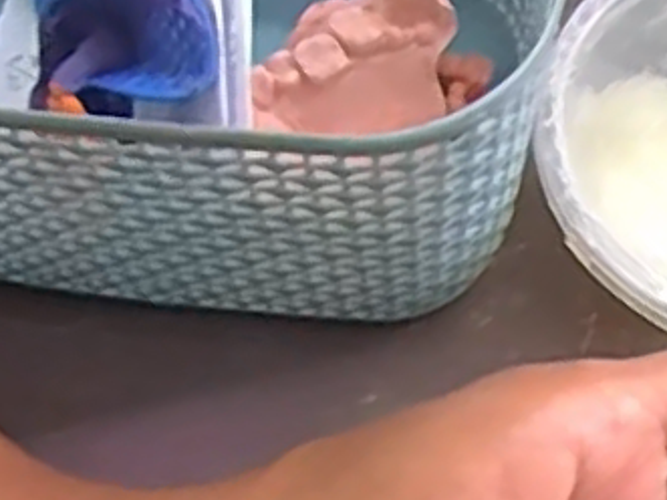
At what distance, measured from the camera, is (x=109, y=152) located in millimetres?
196

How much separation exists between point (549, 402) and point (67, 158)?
0.092 metres

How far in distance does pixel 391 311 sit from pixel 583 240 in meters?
0.046

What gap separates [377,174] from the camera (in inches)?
7.58

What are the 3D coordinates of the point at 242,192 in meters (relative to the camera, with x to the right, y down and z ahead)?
(-0.016, -0.010, 0.203)

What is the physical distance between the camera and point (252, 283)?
0.238 meters

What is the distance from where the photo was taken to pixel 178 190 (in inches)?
8.13

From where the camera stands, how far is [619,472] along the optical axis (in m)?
0.180

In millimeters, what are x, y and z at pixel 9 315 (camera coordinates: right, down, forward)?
(-75, 15, 269)

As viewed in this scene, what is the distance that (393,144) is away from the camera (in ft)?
0.605

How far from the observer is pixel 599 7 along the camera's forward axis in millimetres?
246

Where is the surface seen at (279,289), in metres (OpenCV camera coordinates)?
(-0.011, 0.008, 0.239)

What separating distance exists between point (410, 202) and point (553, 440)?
0.051 m

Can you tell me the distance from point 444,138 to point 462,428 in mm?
47

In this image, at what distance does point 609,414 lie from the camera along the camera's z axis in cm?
17.9

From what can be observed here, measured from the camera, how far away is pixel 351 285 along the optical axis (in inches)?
9.17

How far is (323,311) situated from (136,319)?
0.148ft

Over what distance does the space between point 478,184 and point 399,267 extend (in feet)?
0.085
